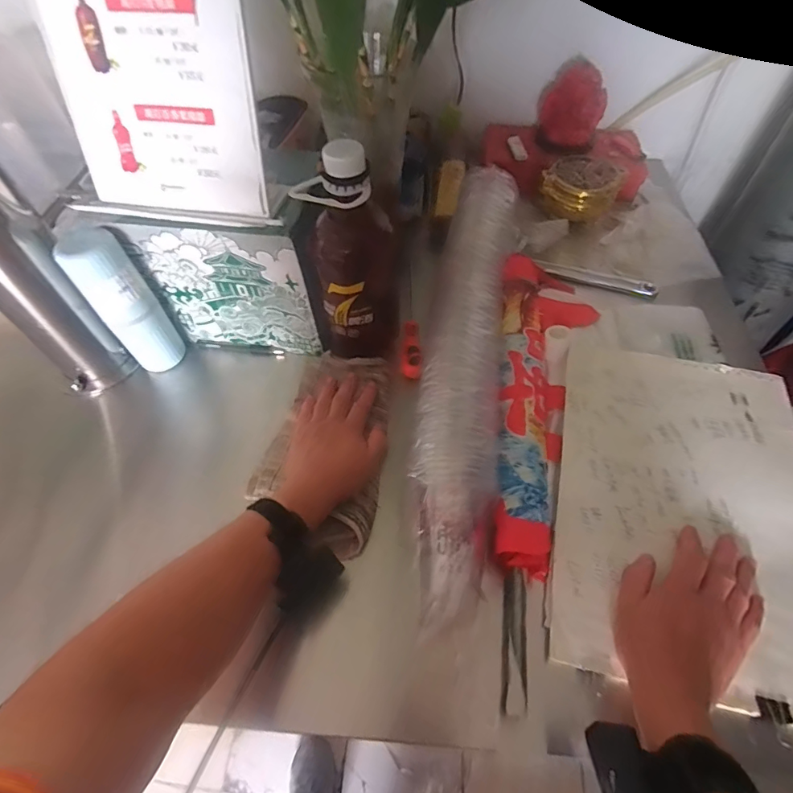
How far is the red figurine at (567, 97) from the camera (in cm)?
81.0
